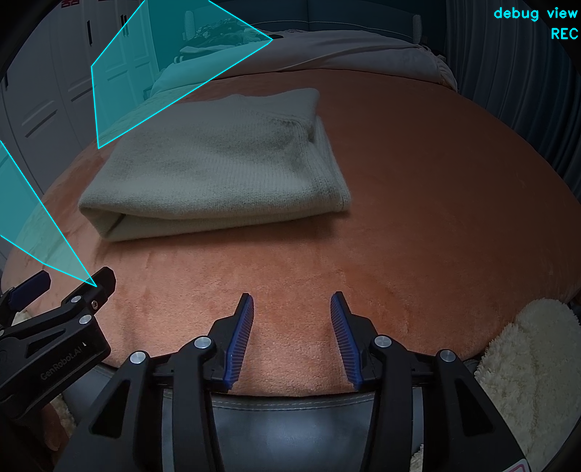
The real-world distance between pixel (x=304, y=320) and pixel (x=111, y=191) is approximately 181mm.
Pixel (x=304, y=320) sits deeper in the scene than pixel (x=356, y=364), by 65mm.
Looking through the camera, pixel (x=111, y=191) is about 137mm away.
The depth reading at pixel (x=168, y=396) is 105mm.
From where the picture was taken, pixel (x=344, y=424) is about 106mm away.
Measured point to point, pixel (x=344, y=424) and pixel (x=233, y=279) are 124mm apart.
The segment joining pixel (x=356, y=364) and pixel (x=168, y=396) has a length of 123mm.
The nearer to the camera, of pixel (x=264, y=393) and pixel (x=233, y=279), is pixel (x=264, y=393).
